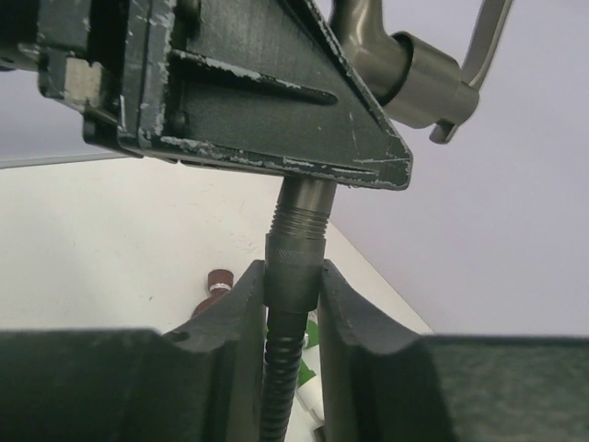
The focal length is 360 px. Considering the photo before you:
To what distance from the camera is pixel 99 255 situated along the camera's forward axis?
19.54 inches

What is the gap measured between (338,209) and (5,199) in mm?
567

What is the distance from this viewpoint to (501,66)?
519 mm

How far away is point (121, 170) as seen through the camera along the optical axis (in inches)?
24.81

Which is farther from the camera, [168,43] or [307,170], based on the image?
[307,170]

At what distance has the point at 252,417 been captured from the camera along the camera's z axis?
3.84 inches

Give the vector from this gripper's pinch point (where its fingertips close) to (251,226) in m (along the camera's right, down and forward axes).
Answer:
(-0.080, -0.017, 0.525)

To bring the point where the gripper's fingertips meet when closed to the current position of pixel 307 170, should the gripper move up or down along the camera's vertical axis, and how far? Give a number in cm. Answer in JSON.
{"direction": "up", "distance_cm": 3.4}

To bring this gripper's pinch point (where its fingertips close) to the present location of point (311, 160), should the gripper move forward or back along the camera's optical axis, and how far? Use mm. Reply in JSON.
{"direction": "back", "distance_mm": 43}

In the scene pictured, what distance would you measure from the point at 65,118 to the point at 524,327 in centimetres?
84.9

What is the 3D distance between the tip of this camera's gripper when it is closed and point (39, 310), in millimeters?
405

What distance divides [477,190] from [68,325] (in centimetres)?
60.8

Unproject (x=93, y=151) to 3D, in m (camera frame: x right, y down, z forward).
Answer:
(-0.394, -0.145, 0.695)

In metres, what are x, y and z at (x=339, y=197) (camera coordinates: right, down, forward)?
(0.093, -0.059, 0.763)

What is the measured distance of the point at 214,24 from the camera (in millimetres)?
94

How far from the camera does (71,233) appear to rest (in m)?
0.501

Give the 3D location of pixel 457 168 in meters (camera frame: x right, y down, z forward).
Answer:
(0.269, -0.094, 0.591)

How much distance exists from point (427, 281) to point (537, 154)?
27.8cm

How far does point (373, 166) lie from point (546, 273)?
1.846 feet

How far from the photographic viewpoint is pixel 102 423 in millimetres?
30

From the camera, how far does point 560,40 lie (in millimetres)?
470

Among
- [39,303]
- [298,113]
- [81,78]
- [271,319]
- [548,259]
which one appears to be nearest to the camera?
[81,78]

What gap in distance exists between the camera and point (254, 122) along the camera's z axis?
100mm

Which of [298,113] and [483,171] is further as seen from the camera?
[483,171]

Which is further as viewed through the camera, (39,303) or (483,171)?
(483,171)

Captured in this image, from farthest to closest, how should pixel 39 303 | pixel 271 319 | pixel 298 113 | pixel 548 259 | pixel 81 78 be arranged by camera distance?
pixel 548 259 > pixel 39 303 > pixel 271 319 > pixel 298 113 > pixel 81 78
